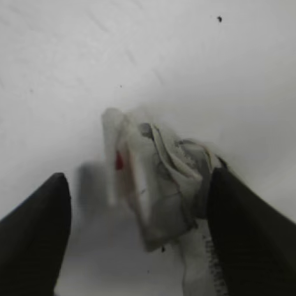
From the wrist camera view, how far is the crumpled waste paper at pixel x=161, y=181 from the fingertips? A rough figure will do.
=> Something like 1 centimetre.
